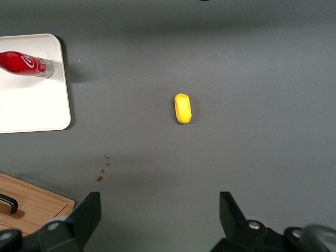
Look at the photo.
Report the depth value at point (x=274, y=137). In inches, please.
23.2 inches
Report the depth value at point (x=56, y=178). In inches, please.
24.3 inches
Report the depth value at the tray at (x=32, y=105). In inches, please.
22.9 inches
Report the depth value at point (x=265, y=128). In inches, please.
23.0 inches
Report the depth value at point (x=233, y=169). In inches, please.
23.8 inches
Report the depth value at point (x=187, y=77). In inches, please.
22.3 inches
